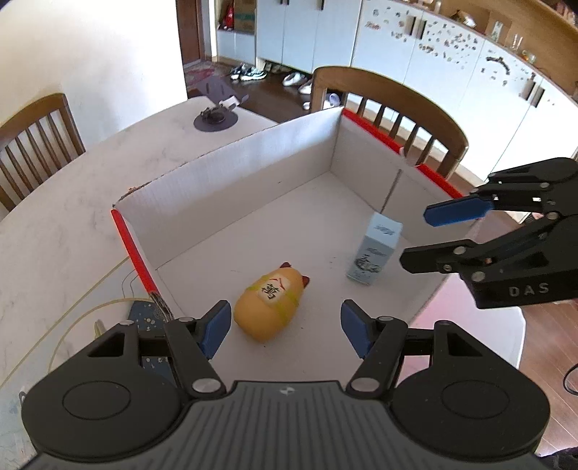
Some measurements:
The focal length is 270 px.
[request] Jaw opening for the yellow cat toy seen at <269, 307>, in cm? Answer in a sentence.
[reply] The estimated width of the yellow cat toy seen at <269, 307> is 4.7 centimetres.
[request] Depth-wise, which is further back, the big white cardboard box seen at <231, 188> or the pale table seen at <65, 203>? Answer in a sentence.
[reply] In terms of distance to the camera, between the big white cardboard box seen at <231, 188> and the pale table seen at <65, 203> the larger belongs to the pale table.
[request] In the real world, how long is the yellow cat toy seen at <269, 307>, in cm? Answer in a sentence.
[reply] The object referred to as the yellow cat toy seen at <269, 307> is roughly 7.3 centimetres long.
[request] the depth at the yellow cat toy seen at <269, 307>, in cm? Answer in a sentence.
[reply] The yellow cat toy seen at <269, 307> has a depth from the camera of 22.0 centimetres.
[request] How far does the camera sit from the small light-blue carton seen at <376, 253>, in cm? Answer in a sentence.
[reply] Relative to the camera, the small light-blue carton seen at <376, 253> sits at a depth of 24.6 centimetres.
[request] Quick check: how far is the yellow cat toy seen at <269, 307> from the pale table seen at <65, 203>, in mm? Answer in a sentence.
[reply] A string stretched from the yellow cat toy seen at <269, 307> to the pale table seen at <65, 203> would measure 383 millimetres.
